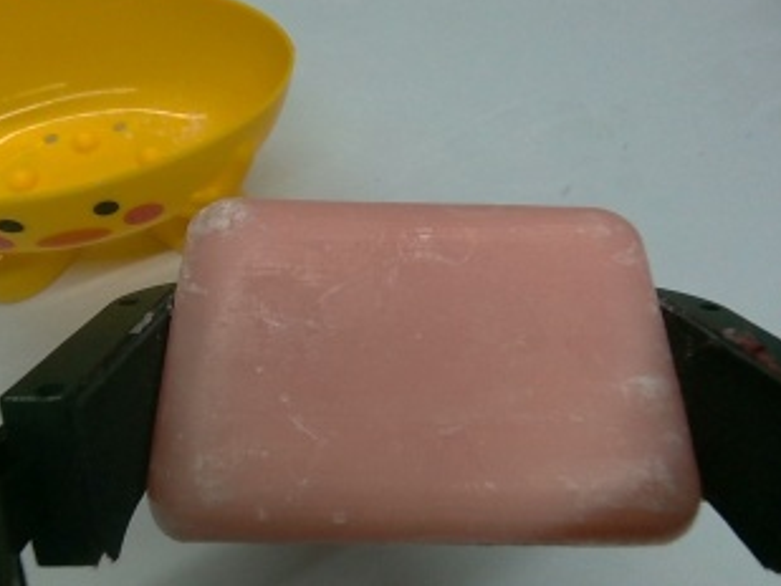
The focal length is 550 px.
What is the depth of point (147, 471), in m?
0.074
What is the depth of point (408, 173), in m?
0.199
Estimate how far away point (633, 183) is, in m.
0.204
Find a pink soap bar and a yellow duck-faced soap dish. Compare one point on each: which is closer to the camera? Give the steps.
Pink soap bar: pixel (418, 395), depth ~ 7.4 cm
Yellow duck-faced soap dish: pixel (51, 114), depth ~ 16.7 cm
Compare the depths: 7.4 < 16.7
Closer: pink soap bar
